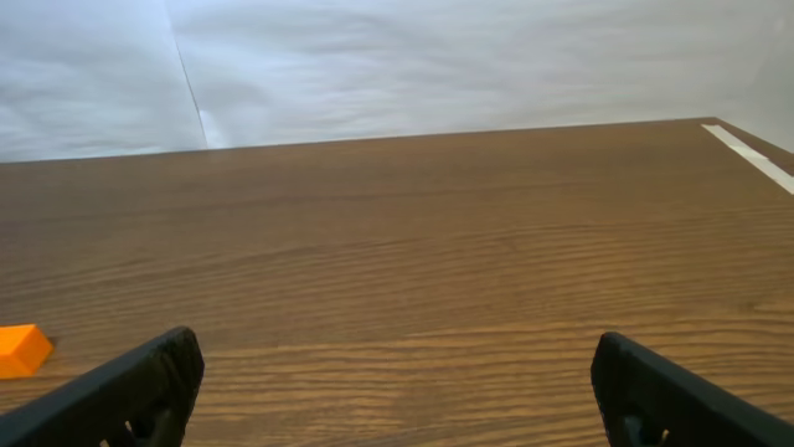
- How far to the left or right of where the gripper is pointing is the orange cube?
Options: 27 cm right | 27 cm left
- 27 cm left
- By how much should the gripper move forward to bring its tips level with the orange cube?
Options: 13 cm | 2 cm | 3 cm | 7 cm
- 13 cm
